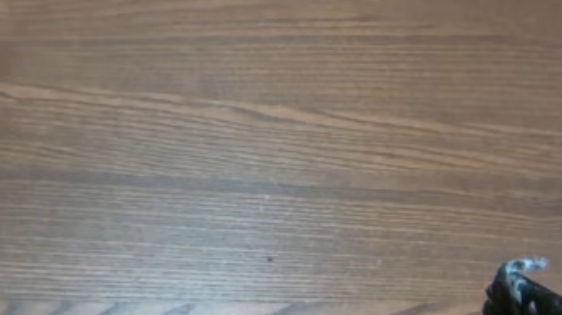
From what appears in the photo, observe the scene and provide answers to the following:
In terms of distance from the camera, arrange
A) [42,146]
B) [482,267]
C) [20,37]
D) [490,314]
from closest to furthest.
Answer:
[490,314] → [42,146] → [20,37] → [482,267]

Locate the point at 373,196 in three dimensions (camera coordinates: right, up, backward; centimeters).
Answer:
(7.3, -3.1, -45.8)

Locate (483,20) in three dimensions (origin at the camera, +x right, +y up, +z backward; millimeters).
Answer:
(224, 153, -615)

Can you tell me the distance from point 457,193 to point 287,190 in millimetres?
155

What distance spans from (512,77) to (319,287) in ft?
1.078

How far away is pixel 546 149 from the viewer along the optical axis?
21.63 inches

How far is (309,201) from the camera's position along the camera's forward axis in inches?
17.15

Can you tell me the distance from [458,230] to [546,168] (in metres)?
0.132

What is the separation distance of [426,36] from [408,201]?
199 mm

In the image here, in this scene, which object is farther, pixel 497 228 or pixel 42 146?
pixel 497 228

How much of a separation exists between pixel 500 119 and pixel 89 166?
0.389 metres

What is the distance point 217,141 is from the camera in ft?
1.418

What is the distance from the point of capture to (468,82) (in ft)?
1.835

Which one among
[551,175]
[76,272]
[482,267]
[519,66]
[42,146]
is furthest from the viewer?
[519,66]

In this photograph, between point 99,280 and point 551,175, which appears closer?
point 99,280

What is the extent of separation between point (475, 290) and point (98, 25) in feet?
1.221

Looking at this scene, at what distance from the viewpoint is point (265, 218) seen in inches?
16.39

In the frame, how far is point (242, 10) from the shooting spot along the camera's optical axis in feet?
1.659

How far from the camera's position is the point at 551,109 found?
0.580 meters

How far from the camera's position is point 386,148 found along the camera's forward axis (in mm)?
486

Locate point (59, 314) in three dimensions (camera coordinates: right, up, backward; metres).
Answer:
(-0.139, -0.098, -0.338)

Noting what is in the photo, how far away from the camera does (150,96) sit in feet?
1.409

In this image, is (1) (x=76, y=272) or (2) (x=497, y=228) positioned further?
(2) (x=497, y=228)
